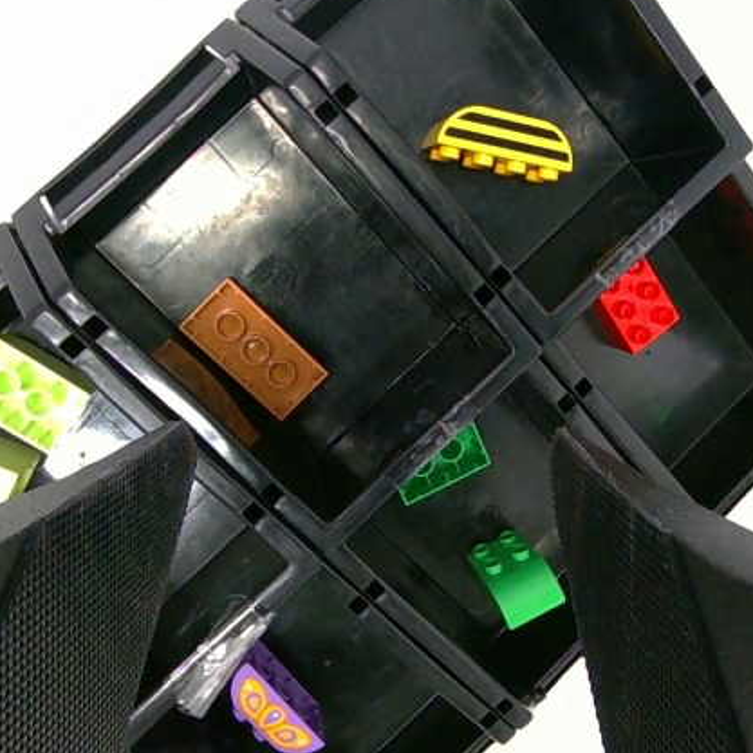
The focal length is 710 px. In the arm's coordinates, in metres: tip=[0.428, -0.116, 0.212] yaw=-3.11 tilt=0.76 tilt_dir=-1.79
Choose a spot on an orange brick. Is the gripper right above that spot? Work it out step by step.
Orange brick: at (232, 329)
Spot straight below the gripper: (294, 328)
Gap right in the picture: about -0.029 m
Gap up in the picture: about 0.002 m
Picture right, in the arm's axes = (cos(yaw), sin(yaw)) = (cos(-3.11), sin(-3.11)) = (-1.000, -0.032)
Picture up, in the arm's axes = (-sin(yaw), cos(yaw)) = (0.032, -1.000)
Move = gap right * picture right + gap up * picture up = -0.029 * (-1.000, -0.032) + 0.002 * (0.032, -1.000) = (0.029, -0.001) m
Target = tip + move = (0.428, -0.116) + (0.029, -0.001) = (0.457, -0.117) m
Distance to move = sqrt(0.029^2 + (-0.001)^2) = 0.029 m
Lined up (within 0.02 m)? 0.029 >= 0.02, so no
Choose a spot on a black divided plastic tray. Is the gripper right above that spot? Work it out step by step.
Black divided plastic tray: at (421, 18)
Spot straight below the gripper: (294, 328)
Gap right in the picture: about 0.059 m
Gap up in the picture: about 0.143 m
Picture right, in the arm's axes = (cos(yaw), sin(yaw)) = (cos(-3.11), sin(-3.11)) = (-1.000, -0.032)
Picture up, in the arm's axes = (-sin(yaw), cos(yaw)) = (0.032, -1.000)
Move = gap right * picture right + gap up * picture up = 0.059 * (-1.000, -0.032) + 0.143 * (0.032, -1.000) = (-0.054, -0.145) m
Target = tip + move = (0.428, -0.116) + (-0.054, -0.145) = (0.374, -0.261) m
Distance to move = sqrt((-0.054)^2 + (-0.145)^2) = 0.155 m
Lined up (within 0.02 m)? 0.155 >= 0.02, so no
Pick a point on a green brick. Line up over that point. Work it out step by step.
Green brick: at (517, 575)
Spot straight below the gripper: (294, 328)
Gap right in the picture: about 0.107 m
Gap up in the picture: about -0.121 m
Picture right, in the arm's axes = (cos(yaw), sin(yaw)) = (cos(-3.11), sin(-3.11)) = (-1.000, -0.032)
Picture up, in the arm's axes = (-sin(yaw), cos(yaw)) = (0.032, -1.000)
Move = gap right * picture right + gap up * picture up = 0.107 * (-1.000, -0.032) + (-0.121) * (0.032, -1.000) = (-0.111, 0.118) m
Target = tip + move = (0.428, -0.116) + (-0.111, 0.118) = (0.317, 0.002) m
Distance to move = sqrt((-0.111)^2 + 0.118^2) = 0.162 m
Lined up before moving (within 0.02 m)? 0.162 >= 0.02, so no
